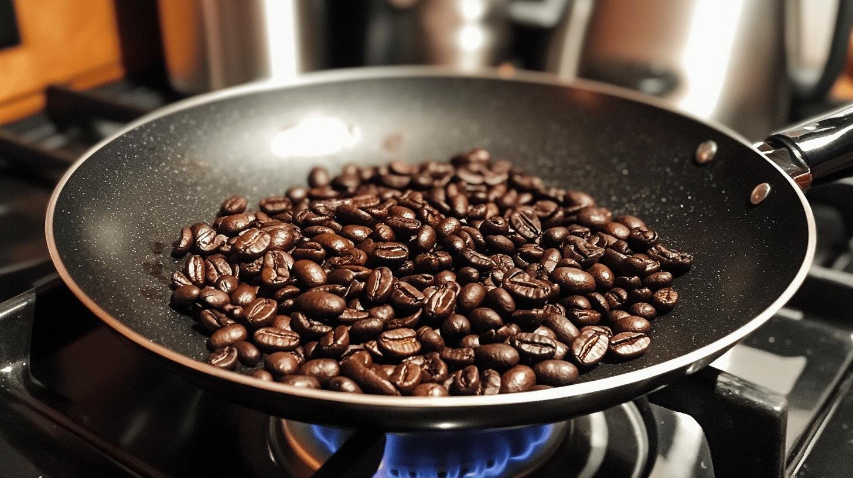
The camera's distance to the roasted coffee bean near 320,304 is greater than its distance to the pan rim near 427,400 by fifty-nine millimetres.
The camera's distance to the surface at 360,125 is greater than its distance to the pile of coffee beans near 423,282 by one hundred ten millimetres.
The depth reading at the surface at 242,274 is three hundred sixty-two millimetres.
